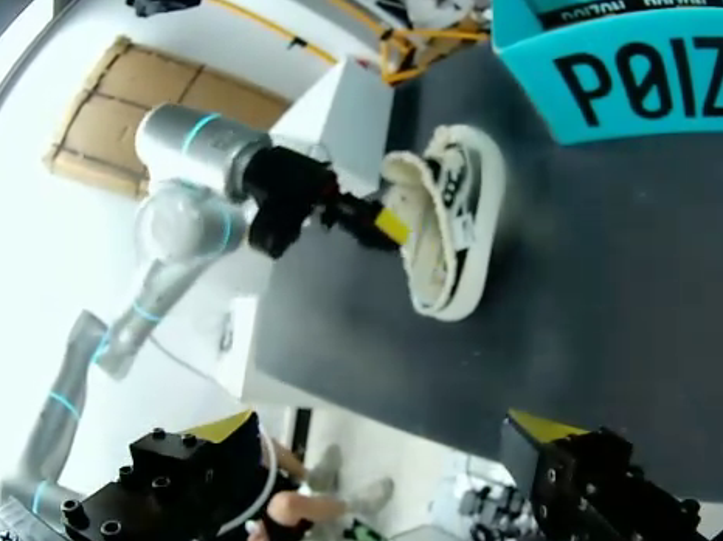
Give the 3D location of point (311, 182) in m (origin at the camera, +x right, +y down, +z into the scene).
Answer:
(-0.052, -0.091, 0.325)

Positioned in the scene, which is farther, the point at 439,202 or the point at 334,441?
the point at 334,441

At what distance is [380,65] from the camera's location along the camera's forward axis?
209.2cm

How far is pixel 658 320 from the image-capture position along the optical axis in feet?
0.639

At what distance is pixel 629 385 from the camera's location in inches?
7.87

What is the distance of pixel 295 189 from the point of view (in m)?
0.323

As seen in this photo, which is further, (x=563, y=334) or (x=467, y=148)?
(x=467, y=148)

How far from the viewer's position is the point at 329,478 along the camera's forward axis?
149.5 centimetres

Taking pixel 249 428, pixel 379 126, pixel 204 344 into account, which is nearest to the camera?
pixel 249 428

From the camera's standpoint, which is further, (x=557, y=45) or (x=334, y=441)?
(x=334, y=441)

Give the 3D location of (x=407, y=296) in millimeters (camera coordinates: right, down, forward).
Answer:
(63, 36, 451)

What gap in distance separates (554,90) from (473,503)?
1.048 meters

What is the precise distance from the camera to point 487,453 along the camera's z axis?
284mm

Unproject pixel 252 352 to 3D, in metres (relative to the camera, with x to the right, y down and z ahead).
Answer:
(-0.452, 0.328, 1.265)

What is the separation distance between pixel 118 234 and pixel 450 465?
1.730m

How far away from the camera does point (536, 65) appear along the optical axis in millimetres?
228

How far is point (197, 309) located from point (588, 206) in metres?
1.635

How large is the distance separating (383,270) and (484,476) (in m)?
0.780

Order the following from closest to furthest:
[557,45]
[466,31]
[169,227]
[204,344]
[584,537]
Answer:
[584,537] < [557,45] < [169,227] < [204,344] < [466,31]

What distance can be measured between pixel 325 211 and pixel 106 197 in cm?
152.1

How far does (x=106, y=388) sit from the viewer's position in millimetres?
1142

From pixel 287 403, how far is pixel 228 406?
1.497ft

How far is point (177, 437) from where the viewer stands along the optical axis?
0.070 meters
